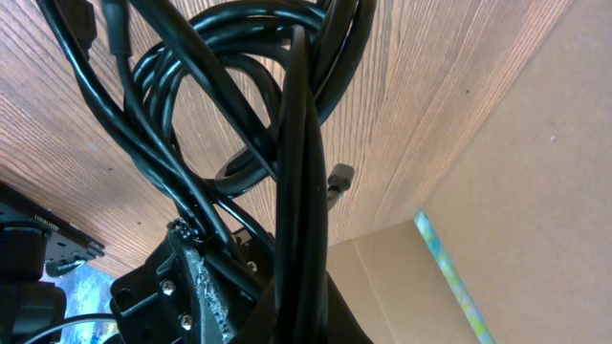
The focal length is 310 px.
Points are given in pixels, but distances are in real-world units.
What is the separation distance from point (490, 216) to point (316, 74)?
727mm

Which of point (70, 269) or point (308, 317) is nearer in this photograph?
point (308, 317)

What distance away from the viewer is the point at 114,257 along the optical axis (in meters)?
0.579

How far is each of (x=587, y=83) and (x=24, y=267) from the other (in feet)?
2.489

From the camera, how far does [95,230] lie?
0.486m

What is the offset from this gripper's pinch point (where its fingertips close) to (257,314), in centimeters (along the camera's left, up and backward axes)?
(0.9, 0.4, 3.1)

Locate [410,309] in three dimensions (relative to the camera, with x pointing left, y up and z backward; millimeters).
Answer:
(-292, -387, -876)

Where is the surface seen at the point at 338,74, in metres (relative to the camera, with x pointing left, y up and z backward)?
(-0.009, 0.029, -0.092)

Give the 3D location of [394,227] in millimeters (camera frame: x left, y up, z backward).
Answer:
(-282, -180, -1010)

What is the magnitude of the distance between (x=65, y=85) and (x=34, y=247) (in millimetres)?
227

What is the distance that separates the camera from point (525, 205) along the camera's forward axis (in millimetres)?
583

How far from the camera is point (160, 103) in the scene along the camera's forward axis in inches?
4.86

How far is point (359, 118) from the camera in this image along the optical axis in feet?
1.554

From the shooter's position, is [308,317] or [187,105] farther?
[187,105]

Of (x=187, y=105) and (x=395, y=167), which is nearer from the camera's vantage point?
(x=187, y=105)

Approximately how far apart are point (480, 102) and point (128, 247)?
0.685 m

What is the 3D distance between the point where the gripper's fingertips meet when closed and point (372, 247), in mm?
916

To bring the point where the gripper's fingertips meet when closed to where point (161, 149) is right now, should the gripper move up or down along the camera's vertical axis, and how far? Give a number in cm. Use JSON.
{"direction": "up", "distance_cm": 4.3}

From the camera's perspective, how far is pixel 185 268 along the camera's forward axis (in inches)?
5.10

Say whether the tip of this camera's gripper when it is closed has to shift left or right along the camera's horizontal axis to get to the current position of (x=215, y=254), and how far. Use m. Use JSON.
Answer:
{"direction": "left", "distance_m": 0.037}

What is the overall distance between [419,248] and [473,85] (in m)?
0.619

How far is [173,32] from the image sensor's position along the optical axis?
0.083 m

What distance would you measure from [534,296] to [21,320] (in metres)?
0.821

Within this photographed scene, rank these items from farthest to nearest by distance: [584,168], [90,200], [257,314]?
[584,168] → [90,200] → [257,314]

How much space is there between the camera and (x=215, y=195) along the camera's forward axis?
127mm

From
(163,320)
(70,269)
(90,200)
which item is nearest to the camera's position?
(163,320)

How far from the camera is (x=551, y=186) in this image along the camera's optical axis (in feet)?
1.712
